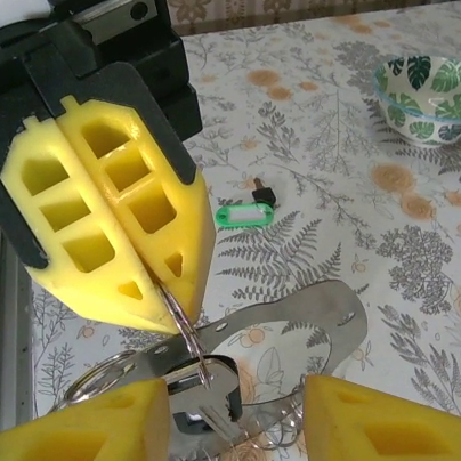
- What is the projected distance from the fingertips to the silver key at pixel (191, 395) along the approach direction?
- 29 millimeters
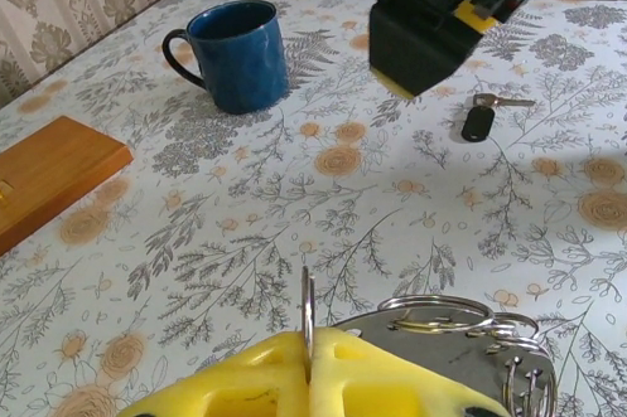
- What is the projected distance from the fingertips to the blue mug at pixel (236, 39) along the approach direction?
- 378 millimeters
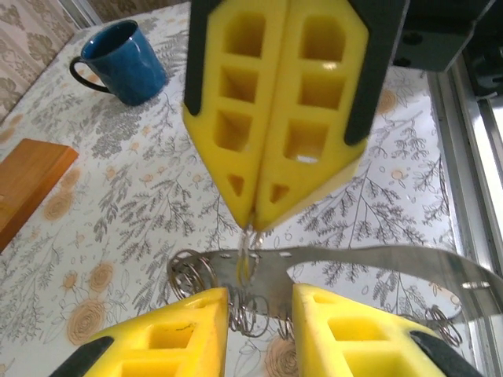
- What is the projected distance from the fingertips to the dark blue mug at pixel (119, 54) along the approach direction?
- 357 millimeters
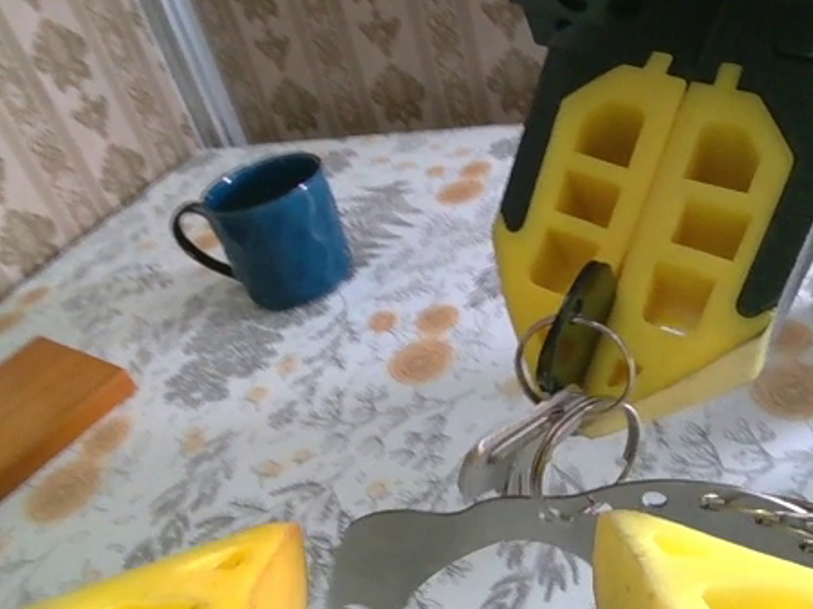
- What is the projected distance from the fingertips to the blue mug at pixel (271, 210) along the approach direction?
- 366 millimeters
